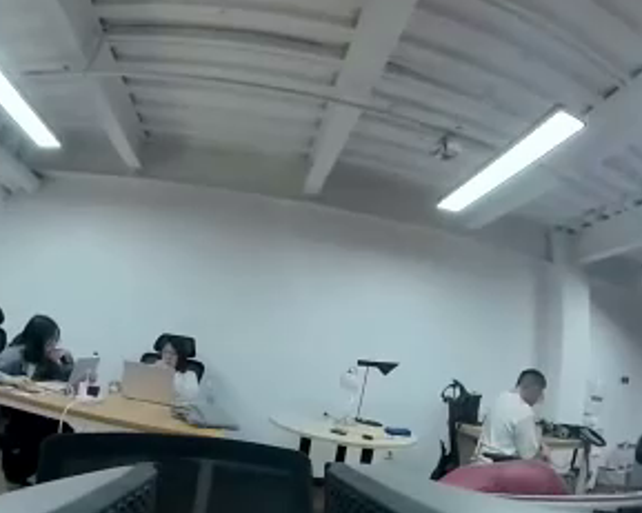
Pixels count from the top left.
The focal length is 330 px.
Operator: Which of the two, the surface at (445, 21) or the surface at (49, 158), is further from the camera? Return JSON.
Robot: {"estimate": "surface at (49, 158)"}
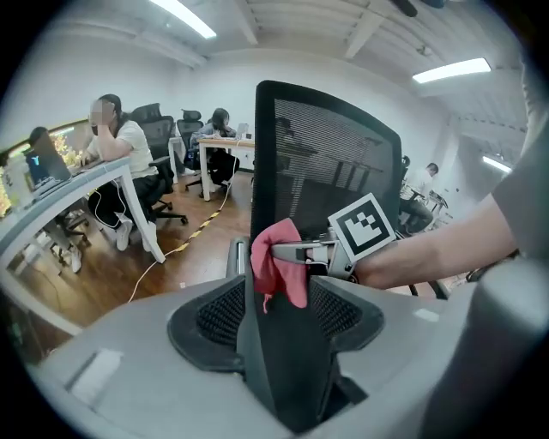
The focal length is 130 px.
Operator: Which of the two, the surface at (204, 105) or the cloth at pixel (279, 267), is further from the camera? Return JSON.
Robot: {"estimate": "surface at (204, 105)"}
